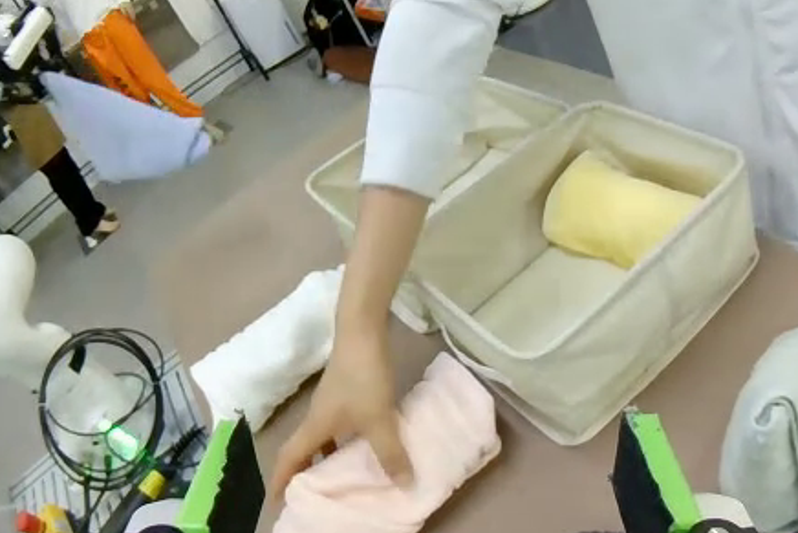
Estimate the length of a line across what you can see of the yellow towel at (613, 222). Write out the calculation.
Real size ≈ 8.8 cm
Opposite edges: (599, 257), (632, 178)
Size in the image = √((632 - 599)² + (257 - 178)²) = 86 px
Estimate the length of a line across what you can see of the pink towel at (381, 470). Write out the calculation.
Real size ≈ 9.1 cm
Opposite edges: (356, 440), (424, 520)
Size in the image = √((424 - 356)² + (520 - 440)²) = 105 px
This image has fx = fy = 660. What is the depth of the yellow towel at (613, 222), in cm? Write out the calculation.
Distance from the camera = focal length × real size / size in the image = 660 × 8.8 / 86 = 67.5 cm
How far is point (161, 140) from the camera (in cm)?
81.4
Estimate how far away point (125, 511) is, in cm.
85.5
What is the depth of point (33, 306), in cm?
337.1
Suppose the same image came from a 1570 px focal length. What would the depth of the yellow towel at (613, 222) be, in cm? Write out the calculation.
Distance from the camera = focal length × real size / size in the image = 1570 × 8.8 / 86 = 160.7 cm
